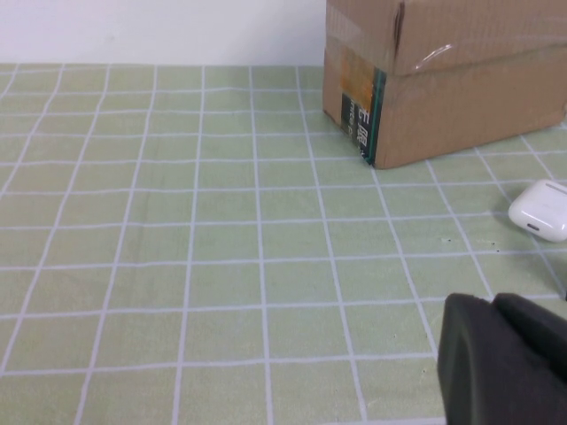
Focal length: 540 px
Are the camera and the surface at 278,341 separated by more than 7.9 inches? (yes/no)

yes

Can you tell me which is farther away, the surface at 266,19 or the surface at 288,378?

the surface at 266,19

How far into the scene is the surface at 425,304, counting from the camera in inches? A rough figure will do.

about 13 inches

